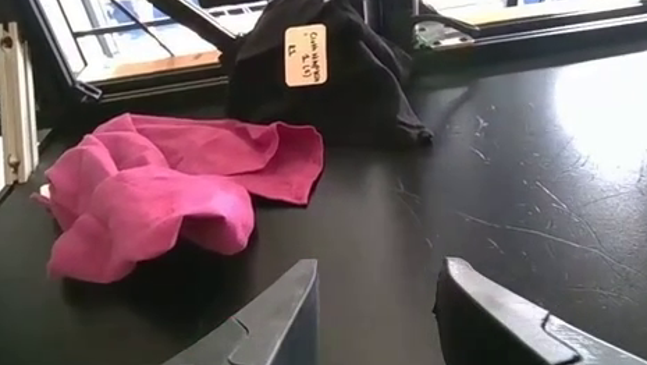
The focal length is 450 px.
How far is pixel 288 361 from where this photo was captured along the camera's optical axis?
0.068 m

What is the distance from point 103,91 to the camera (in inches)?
20.21

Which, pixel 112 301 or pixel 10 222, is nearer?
pixel 112 301

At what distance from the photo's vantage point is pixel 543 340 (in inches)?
2.52

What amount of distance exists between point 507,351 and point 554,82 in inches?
17.14

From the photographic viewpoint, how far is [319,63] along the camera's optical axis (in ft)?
1.229

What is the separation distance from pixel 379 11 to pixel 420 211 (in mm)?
243

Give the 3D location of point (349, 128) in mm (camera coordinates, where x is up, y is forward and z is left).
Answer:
(45, 382, -23)

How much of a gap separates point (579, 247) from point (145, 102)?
425 mm

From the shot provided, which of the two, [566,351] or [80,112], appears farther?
[80,112]

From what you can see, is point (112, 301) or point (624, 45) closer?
point (112, 301)

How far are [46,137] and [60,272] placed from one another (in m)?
0.251

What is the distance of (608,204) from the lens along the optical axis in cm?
28.1

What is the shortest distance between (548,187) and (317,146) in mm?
171

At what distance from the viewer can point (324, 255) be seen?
0.276 meters

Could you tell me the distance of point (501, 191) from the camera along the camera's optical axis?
1.004 feet

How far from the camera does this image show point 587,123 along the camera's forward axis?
36.7 centimetres

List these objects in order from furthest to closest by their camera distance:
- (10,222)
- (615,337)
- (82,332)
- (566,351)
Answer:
(10,222) → (82,332) → (615,337) → (566,351)

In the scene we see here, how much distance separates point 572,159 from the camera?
327 millimetres

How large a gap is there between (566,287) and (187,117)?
1.251ft

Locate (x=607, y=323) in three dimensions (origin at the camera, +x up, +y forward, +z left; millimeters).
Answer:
(-68, 210, -138)

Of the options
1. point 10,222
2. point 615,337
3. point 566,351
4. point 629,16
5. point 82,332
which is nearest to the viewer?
point 566,351

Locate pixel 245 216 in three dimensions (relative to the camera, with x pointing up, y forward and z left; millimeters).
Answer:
(-22, 288, 49)
